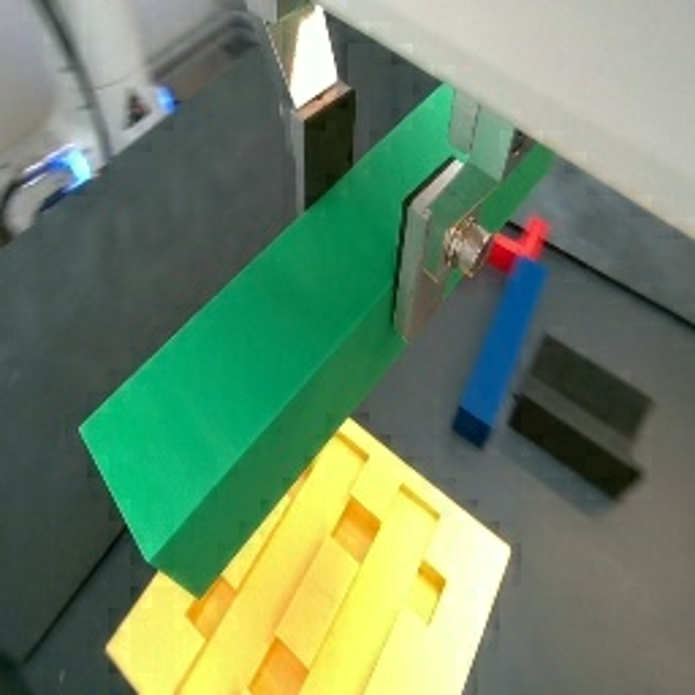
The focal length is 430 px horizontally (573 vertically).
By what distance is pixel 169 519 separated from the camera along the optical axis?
0.108 meters

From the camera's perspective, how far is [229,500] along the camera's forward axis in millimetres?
121

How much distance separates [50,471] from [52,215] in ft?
0.556

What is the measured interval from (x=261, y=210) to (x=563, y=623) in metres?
0.446

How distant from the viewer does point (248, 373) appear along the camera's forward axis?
0.126 metres

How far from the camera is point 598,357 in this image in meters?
0.507

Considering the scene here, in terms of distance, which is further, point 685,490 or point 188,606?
point 685,490

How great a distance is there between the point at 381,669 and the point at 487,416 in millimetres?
208

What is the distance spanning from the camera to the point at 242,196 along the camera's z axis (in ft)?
1.621

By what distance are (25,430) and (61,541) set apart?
8.0 cm

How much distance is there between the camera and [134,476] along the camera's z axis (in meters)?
0.113

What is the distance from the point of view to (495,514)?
0.421 m

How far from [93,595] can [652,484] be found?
0.554m

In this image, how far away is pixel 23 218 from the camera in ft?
1.822

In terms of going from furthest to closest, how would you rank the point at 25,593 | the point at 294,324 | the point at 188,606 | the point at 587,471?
the point at 587,471 > the point at 25,593 > the point at 188,606 > the point at 294,324

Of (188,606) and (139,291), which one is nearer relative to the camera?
(188,606)

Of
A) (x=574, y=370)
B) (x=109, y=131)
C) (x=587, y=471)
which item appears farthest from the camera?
(x=109, y=131)

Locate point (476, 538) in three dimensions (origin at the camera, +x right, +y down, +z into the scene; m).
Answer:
(0.115, 0.119, 0.356)

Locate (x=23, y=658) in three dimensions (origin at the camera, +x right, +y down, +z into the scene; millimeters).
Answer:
(-267, 195, 356)

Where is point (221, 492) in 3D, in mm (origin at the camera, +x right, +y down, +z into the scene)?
(-32, 29, 115)

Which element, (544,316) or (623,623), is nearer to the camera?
(623,623)

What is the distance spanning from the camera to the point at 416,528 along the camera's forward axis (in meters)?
0.370

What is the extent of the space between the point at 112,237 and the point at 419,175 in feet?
1.140
